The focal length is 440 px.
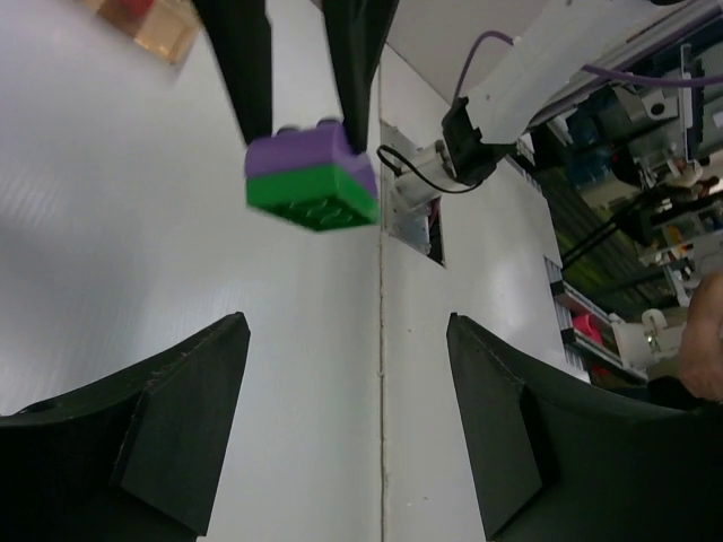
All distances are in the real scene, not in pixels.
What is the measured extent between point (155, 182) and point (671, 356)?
1125 millimetres

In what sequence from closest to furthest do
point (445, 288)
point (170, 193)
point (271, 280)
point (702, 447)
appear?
point (702, 447) → point (170, 193) → point (271, 280) → point (445, 288)

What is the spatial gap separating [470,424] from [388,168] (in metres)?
0.53

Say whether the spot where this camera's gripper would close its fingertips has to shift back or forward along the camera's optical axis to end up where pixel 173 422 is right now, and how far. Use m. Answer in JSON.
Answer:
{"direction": "back", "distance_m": 0.054}

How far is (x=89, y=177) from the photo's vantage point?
32.3 cm

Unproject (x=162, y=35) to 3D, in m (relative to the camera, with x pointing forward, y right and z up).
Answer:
(0.417, -0.194, 0.225)

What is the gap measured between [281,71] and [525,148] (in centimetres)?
83.8

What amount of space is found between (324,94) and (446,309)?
0.33 meters

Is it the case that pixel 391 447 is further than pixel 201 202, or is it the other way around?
pixel 391 447

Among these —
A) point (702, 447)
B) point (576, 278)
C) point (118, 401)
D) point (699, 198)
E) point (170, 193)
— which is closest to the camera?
point (702, 447)

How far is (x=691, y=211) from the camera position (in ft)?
12.73

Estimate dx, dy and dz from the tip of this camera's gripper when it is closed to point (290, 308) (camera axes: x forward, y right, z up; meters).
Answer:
(0.265, -0.063, -0.016)

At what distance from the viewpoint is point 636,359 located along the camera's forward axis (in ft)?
3.42

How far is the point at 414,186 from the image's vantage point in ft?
1.94

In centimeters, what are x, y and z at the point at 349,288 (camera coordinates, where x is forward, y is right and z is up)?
(48.2, -1.8, -1.8)

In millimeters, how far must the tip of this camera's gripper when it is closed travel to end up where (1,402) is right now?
224

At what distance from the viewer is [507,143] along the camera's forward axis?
51.0 centimetres

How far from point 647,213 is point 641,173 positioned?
1.39 meters

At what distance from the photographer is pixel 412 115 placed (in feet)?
2.42

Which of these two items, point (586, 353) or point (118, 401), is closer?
point (118, 401)

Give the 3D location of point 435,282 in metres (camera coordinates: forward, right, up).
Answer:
(0.603, 0.095, -0.015)

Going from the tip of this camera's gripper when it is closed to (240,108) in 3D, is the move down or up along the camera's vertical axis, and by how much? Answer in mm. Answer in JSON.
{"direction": "up", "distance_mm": 75}

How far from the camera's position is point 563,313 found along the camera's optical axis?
36.32 inches

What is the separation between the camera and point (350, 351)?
0.45m

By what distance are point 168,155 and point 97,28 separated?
0.12 meters

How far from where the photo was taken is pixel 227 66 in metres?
0.15

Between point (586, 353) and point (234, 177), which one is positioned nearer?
point (234, 177)
